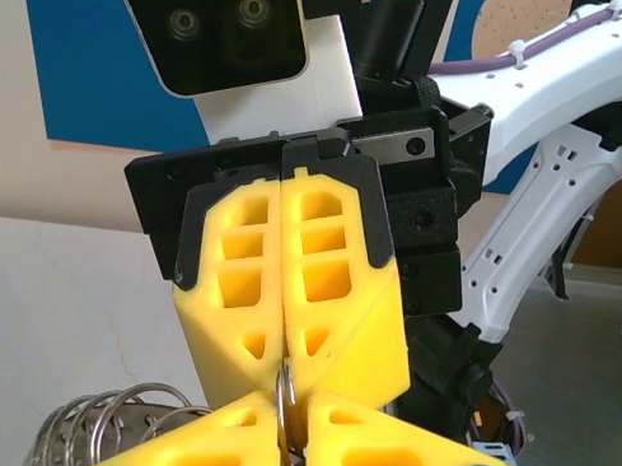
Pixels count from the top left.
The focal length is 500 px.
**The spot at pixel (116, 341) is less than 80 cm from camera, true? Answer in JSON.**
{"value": true}

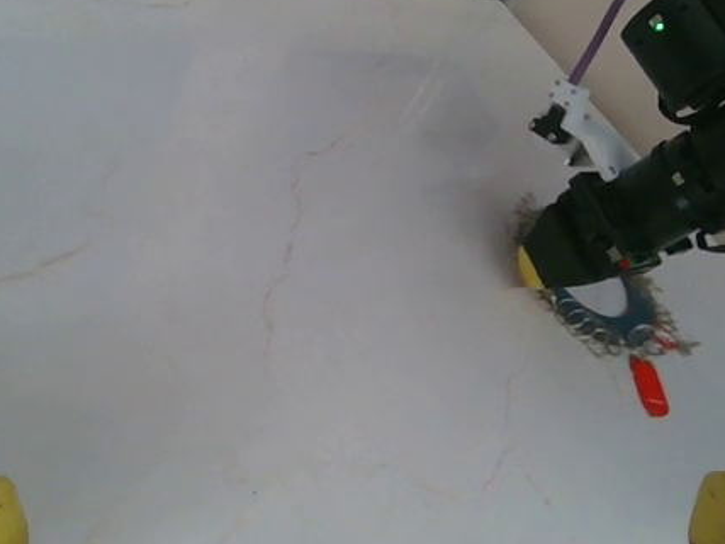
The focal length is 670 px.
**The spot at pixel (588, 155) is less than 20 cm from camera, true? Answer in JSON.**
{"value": false}

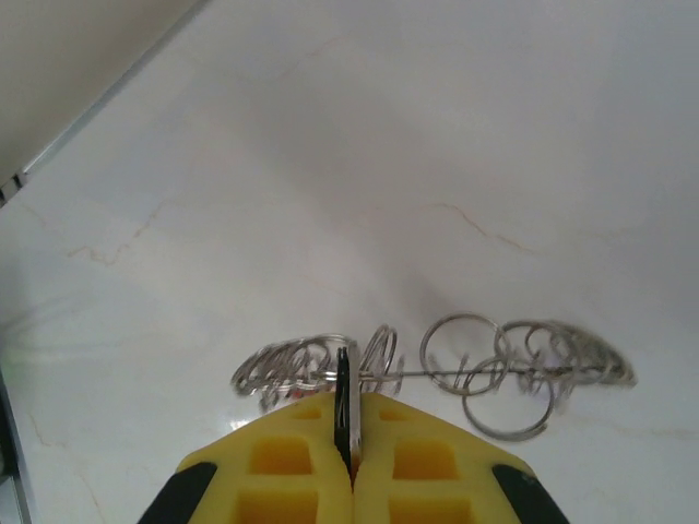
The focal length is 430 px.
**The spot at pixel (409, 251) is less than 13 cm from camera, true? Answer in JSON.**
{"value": false}

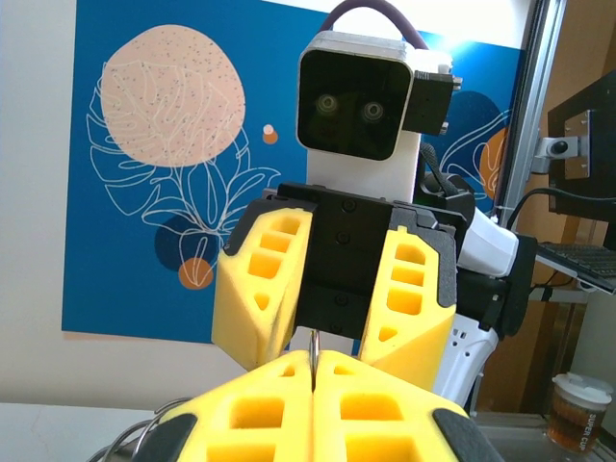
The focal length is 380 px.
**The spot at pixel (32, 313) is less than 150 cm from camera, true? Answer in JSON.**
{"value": true}

